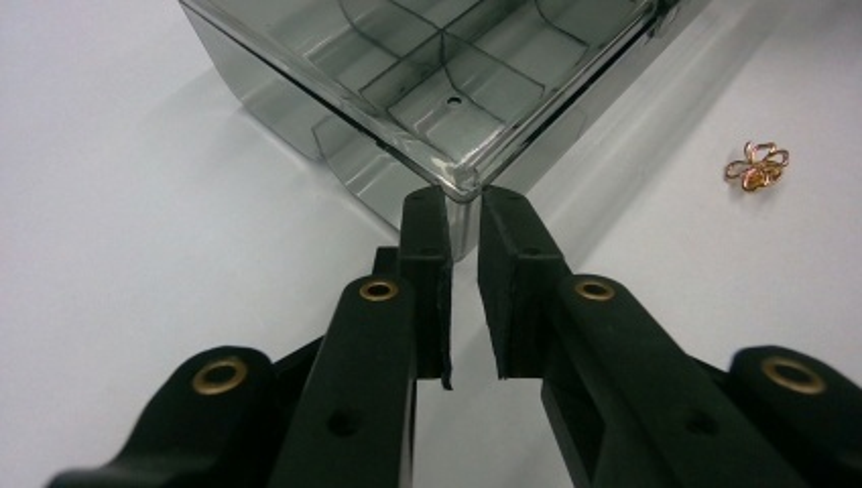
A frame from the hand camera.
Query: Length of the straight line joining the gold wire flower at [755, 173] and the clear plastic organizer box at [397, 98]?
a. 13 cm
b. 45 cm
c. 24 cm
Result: a. 13 cm
